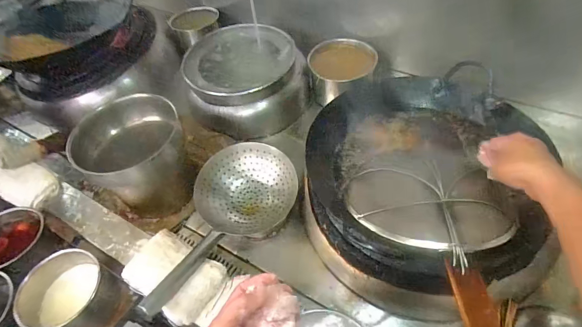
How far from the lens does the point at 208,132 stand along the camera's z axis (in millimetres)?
982

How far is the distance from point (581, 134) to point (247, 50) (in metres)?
0.873

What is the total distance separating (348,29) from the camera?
1.037 m

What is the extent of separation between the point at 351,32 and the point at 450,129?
18.60 inches

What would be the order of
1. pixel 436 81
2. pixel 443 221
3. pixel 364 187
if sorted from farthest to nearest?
pixel 436 81
pixel 364 187
pixel 443 221

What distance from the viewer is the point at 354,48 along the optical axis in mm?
959

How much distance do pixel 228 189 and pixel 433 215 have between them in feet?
1.497

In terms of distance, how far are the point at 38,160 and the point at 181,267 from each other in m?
0.555

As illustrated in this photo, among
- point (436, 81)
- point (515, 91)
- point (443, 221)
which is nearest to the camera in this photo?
point (443, 221)

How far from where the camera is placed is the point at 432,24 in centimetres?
94.7

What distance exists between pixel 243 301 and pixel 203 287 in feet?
0.981

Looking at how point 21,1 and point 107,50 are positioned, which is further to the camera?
point 21,1

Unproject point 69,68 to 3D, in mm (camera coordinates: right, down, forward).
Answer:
(-657, -281, 1039)

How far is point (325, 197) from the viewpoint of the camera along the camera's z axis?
0.677 m

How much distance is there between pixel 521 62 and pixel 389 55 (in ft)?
1.088

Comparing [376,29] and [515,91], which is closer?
[515,91]

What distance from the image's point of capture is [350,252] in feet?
2.101

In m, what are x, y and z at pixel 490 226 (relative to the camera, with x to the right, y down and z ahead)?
(0.295, 0.093, 0.520)

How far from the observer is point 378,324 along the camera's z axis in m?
0.657

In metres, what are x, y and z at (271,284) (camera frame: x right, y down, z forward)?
(-0.022, 0.139, 0.404)

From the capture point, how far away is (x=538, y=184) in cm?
41.6

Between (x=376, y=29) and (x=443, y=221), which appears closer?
(x=443, y=221)

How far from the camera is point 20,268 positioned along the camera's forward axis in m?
0.695
